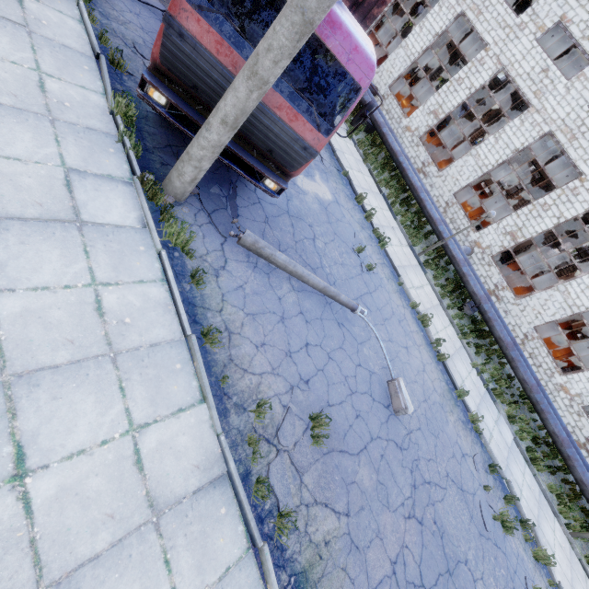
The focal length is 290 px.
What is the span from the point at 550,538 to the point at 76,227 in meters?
16.4

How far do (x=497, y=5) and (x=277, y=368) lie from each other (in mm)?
23194

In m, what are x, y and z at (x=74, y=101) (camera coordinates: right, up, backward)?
(-3.83, 3.35, -5.12)

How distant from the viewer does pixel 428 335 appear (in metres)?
10.8

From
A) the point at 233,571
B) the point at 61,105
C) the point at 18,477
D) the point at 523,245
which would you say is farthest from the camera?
the point at 523,245

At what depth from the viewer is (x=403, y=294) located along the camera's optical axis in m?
11.0

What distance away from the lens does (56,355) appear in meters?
3.44

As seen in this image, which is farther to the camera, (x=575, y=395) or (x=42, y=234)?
(x=575, y=395)

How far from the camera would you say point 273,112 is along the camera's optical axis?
15.9 feet

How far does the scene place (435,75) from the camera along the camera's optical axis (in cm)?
3450

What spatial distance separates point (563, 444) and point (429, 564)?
11127mm

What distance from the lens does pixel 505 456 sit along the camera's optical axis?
35.1 feet

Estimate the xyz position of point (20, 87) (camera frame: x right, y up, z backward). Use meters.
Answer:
(-4.26, 3.22, -4.59)

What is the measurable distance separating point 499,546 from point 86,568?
32.4 ft

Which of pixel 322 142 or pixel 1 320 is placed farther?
pixel 322 142

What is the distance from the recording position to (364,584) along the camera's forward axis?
4.77 m

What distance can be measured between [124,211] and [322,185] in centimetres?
724

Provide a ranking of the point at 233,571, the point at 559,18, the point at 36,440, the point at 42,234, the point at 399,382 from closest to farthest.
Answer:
the point at 36,440, the point at 233,571, the point at 42,234, the point at 399,382, the point at 559,18

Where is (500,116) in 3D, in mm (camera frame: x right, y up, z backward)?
(21619, 18717, -30953)

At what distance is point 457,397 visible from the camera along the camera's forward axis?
33.4ft

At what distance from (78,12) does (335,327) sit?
8.76 metres

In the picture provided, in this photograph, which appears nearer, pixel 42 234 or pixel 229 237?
pixel 42 234

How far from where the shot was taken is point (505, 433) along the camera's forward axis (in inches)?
456
